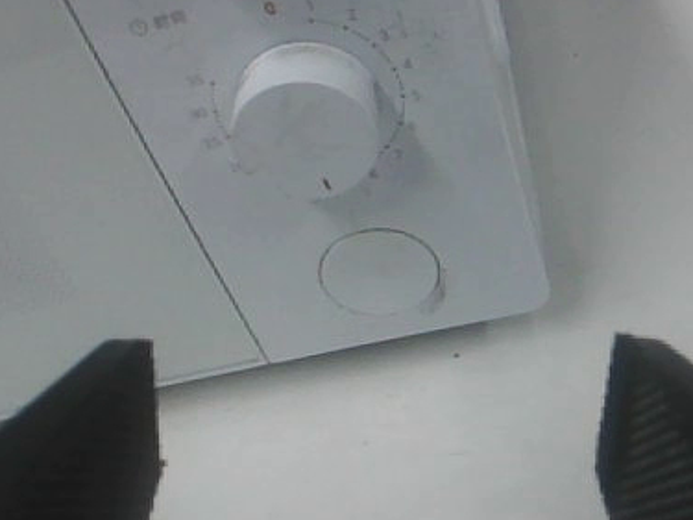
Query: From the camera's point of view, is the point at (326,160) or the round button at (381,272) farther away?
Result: The more distant is the round button at (381,272).
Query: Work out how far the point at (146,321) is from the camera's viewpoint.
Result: Its depth is about 12 in.
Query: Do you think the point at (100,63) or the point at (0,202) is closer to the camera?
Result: The nearer one is the point at (100,63).
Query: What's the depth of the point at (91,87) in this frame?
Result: Depth: 9 in.
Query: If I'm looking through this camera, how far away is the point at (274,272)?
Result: Looks like 11 in.
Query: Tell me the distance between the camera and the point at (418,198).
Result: It's roughly 10 in from the lens.
